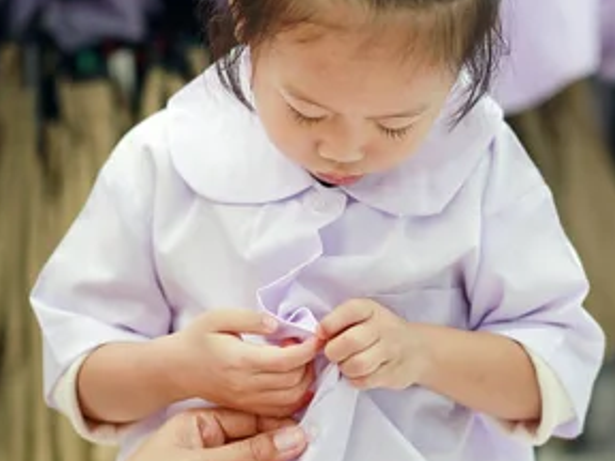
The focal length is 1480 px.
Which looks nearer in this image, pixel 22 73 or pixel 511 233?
pixel 511 233

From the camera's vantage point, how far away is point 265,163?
2.78 feet

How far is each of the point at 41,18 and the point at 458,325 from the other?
70 cm

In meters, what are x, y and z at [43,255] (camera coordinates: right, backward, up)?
(-0.25, -1.40, -0.02)

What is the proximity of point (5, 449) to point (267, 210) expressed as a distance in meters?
0.69

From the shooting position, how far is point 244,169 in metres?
0.85

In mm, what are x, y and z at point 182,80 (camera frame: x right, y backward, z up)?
(-117, -1382, 141)

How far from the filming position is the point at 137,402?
855 mm

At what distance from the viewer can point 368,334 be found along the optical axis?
78 centimetres

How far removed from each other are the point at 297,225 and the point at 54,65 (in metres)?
0.66

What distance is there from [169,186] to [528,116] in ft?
2.67

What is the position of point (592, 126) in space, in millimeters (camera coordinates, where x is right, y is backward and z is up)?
(328, -1707, 119)

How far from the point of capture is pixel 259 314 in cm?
80

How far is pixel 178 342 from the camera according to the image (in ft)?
2.71

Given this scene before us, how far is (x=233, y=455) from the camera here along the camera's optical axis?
32.4 inches

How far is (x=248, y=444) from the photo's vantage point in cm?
83

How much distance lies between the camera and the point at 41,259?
55.2 inches

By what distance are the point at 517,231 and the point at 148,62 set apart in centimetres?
64

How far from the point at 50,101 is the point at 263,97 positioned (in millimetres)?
678

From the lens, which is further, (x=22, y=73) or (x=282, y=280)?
(x=22, y=73)
